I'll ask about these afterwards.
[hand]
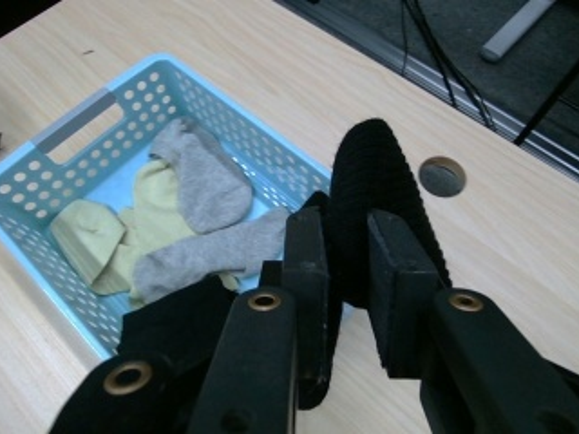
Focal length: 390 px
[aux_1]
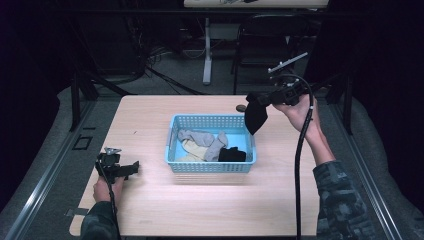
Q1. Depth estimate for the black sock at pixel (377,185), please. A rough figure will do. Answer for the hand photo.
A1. 13 cm

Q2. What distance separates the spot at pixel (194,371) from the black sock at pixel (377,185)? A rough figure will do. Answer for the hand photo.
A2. 8 cm

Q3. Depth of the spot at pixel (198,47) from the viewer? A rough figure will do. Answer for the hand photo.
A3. 50 cm

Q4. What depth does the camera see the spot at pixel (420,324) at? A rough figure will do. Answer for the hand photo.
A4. 8 cm

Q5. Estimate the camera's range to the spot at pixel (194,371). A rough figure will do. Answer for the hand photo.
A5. 7 cm

